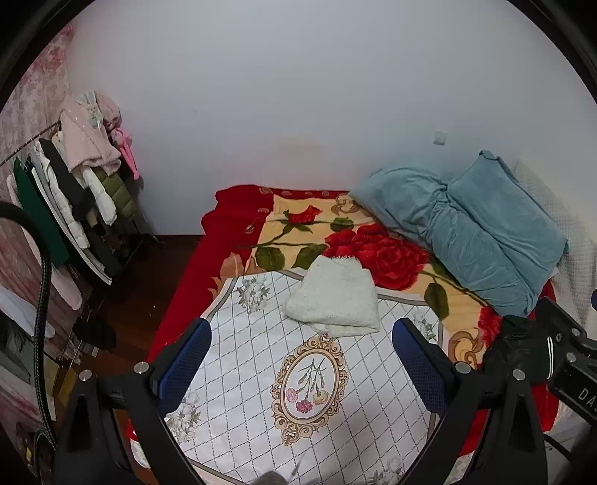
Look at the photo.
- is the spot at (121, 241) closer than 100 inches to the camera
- Yes
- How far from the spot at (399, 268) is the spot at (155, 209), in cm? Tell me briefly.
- Measured in 3D, the distance from the spot at (155, 209) to the spot at (399, 268) is 181.1 centimeters.
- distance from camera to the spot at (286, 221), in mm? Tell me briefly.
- Along the camera's viewing axis, the spot at (286, 221) is 1144 millimeters out.
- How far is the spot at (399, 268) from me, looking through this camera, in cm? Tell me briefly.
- The distance from the camera to the spot at (399, 268) is 88.9 centimeters.
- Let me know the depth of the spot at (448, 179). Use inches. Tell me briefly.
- The z-distance from the camera to the spot at (448, 179) is 36.1 inches.
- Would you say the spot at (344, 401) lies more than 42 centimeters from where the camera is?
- Yes
